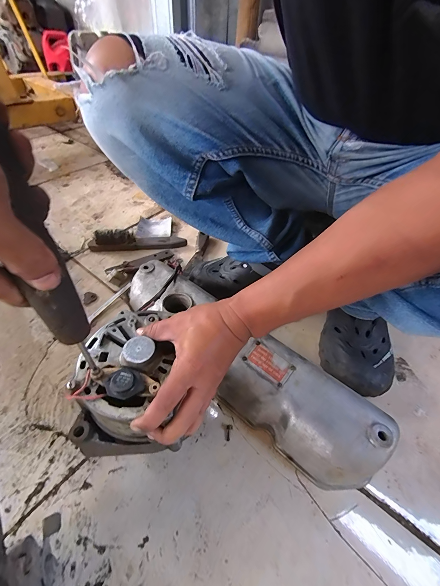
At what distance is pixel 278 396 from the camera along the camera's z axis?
1.204 feet

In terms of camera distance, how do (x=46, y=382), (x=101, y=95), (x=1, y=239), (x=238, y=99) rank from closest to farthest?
(x=1, y=239) → (x=101, y=95) → (x=238, y=99) → (x=46, y=382)

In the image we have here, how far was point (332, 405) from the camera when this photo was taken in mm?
352

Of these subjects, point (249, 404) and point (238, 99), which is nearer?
point (238, 99)

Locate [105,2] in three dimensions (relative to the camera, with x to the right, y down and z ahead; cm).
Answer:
(-48.7, -123.3, 115.8)

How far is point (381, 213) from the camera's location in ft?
0.703

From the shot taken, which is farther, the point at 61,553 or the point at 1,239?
the point at 61,553

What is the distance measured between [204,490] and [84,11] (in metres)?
1.946

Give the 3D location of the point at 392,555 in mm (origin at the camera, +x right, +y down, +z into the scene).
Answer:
(199, 304, 316)

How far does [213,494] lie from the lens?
1.140 ft

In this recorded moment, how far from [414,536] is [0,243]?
0.507 meters

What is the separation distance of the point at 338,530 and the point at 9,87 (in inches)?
57.11

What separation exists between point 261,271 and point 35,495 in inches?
18.00

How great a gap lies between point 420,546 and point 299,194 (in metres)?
0.476

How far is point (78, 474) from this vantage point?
13.99 inches

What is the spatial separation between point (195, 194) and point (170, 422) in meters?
0.250

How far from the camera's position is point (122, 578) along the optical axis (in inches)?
11.47

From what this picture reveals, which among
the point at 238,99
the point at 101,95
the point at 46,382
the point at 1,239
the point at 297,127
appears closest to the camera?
the point at 1,239

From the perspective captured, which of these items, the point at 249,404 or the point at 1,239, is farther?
the point at 249,404

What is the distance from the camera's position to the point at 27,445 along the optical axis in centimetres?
37.4

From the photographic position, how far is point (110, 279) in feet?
1.884

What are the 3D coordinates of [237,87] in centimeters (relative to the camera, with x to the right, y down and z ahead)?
(2.0, -23.8, 31.6)

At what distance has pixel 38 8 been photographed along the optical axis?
1.260 metres
